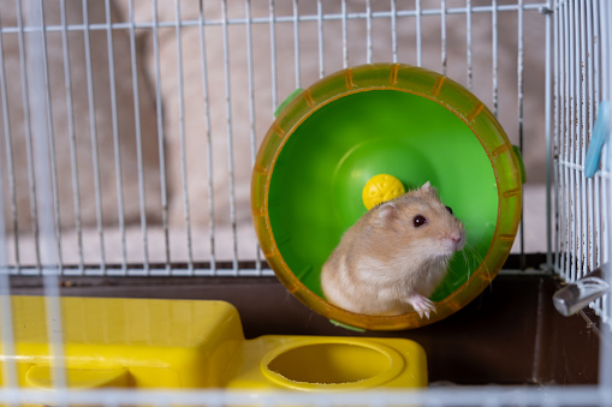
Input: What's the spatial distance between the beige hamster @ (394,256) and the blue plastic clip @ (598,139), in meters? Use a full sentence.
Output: The distance from the beige hamster @ (394,256) to the blue plastic clip @ (598,139) is 0.122 meters.
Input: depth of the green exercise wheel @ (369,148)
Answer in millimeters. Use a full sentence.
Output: The green exercise wheel @ (369,148) is at a depth of 569 millimeters.
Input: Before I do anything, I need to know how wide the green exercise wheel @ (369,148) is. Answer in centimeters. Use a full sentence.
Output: The width across the green exercise wheel @ (369,148) works out to 14.4 centimeters.
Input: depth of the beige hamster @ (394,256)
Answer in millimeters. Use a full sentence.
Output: The range from the camera to the beige hamster @ (394,256) is 518 millimeters.
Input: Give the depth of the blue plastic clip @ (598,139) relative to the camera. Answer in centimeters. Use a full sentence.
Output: The depth of the blue plastic clip @ (598,139) is 44.6 centimeters.
